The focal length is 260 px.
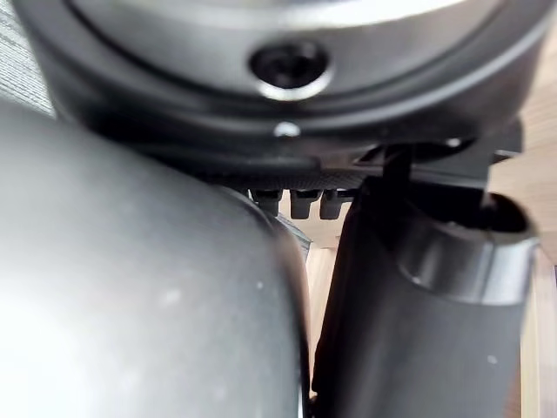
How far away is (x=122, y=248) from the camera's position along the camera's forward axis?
45mm

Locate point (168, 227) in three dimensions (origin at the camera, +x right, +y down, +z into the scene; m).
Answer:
(-0.024, 0.000, 0.052)

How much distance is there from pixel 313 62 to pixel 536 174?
0.351 meters

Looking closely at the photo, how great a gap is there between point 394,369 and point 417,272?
2.0 centimetres

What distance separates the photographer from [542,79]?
0.682 feet

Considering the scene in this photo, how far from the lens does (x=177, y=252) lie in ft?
0.168

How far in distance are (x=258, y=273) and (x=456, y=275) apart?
4.1 centimetres

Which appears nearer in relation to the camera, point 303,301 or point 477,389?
point 477,389

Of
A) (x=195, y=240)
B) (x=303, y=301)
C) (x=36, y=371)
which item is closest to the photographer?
(x=36, y=371)

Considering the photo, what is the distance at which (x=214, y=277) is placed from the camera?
0.180ft

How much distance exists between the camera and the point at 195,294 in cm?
5.1

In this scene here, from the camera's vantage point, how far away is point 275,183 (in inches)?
2.97

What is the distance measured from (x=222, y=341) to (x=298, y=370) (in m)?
0.022

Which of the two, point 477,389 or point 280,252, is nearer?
point 477,389

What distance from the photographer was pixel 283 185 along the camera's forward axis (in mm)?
78

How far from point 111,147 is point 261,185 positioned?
1.46 inches

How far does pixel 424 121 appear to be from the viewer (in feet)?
0.159

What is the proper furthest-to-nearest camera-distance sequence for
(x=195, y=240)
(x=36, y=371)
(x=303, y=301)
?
1. (x=303, y=301)
2. (x=195, y=240)
3. (x=36, y=371)

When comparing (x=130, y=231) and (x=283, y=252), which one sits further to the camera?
(x=283, y=252)

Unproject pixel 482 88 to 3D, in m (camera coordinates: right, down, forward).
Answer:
(0.032, -0.023, 0.043)

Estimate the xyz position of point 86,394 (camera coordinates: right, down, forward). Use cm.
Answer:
(-2.9, 2.4, 3.7)

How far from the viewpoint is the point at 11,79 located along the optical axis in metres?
0.423
